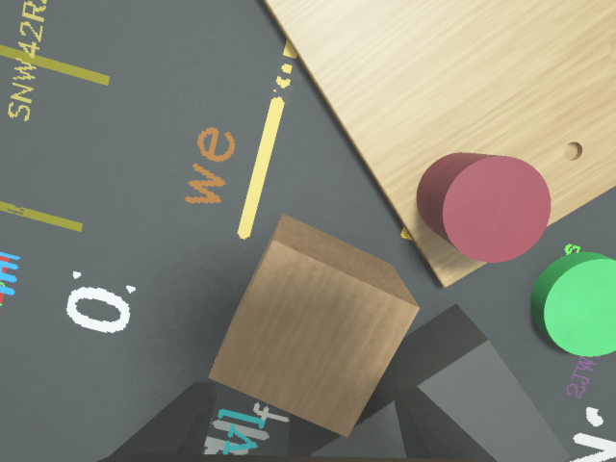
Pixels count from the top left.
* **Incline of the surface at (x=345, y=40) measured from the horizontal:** 0°
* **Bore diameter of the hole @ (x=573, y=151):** 0.7 cm
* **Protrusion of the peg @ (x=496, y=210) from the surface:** 3.5 cm
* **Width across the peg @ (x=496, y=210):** 3.3 cm
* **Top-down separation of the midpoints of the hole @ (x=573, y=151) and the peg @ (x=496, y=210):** 4.5 cm
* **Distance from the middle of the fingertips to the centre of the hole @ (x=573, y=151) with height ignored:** 11.6 cm
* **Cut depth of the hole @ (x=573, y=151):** 0.3 cm
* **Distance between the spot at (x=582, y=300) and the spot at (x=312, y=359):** 11.4 cm
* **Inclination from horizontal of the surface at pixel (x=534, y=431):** 0°
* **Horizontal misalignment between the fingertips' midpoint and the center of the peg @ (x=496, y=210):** 7.2 cm
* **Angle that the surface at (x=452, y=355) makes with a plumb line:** 1°
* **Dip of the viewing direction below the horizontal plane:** 78°
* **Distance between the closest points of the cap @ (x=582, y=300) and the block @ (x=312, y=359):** 6.1 cm
